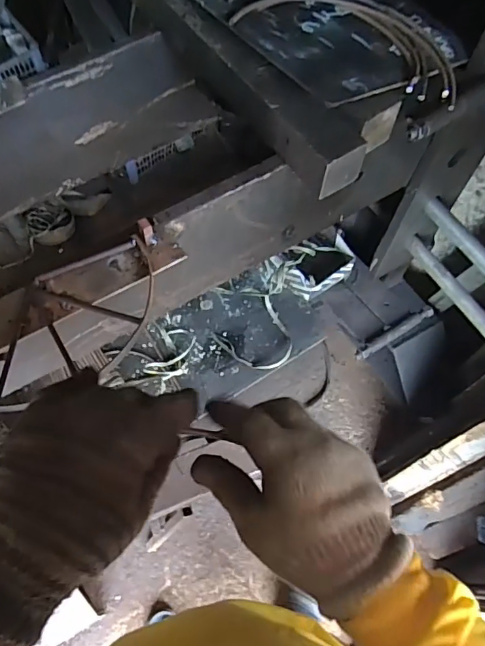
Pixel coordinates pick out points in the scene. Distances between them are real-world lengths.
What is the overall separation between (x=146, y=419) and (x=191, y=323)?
0.783m

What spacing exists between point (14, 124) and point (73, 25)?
4.473ft

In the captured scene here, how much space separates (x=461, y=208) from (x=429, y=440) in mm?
539

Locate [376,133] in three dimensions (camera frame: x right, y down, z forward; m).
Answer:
(0.136, -0.195, 0.529)

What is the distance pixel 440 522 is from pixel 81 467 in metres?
1.130

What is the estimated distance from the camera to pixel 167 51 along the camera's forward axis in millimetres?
643

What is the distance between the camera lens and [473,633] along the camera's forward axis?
28.1cm

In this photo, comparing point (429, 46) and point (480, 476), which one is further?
point (480, 476)

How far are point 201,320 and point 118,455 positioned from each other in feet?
2.662

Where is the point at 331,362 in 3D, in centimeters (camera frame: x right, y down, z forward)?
(25.8, 11.7, 145.5)

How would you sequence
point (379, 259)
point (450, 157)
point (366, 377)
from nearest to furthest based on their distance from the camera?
point (450, 157) < point (379, 259) < point (366, 377)

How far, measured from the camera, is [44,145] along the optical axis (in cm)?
68.6

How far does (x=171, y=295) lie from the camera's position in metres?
0.619

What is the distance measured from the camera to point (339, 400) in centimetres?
140.2

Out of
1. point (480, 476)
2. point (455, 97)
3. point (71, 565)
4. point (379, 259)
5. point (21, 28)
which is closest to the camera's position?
point (71, 565)

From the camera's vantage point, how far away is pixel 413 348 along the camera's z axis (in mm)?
1256

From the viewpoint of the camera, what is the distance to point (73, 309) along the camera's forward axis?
0.446m

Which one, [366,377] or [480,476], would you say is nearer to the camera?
[480,476]

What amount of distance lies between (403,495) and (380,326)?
0.420m

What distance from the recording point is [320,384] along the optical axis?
142.9 cm

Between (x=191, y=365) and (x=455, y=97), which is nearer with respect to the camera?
(x=455, y=97)

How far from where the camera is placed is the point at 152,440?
29.7 centimetres

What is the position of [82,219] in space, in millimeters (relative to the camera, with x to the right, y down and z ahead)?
(-545, -350, 1669)
